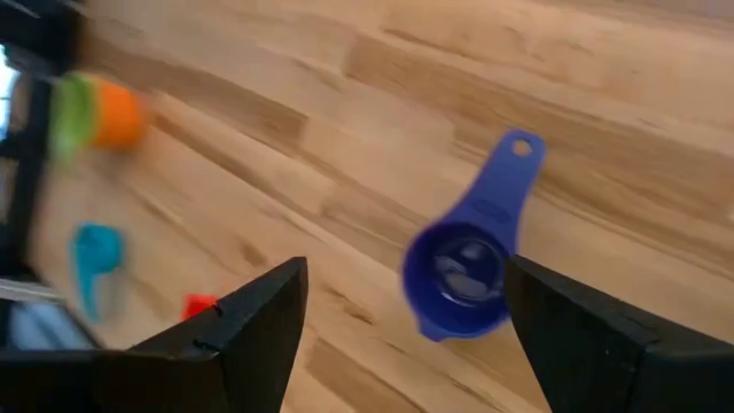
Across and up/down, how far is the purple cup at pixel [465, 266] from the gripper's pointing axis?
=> Right: 5.2cm / down: 7.2cm.
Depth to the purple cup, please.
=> 25.5cm.
